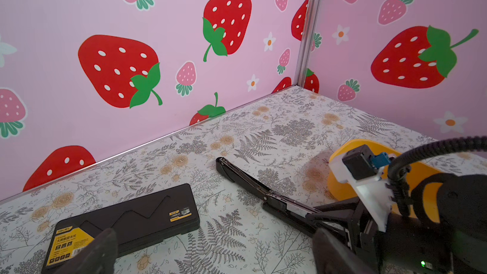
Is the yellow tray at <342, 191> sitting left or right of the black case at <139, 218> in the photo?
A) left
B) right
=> B
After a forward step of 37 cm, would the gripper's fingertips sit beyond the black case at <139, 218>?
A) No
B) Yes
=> B
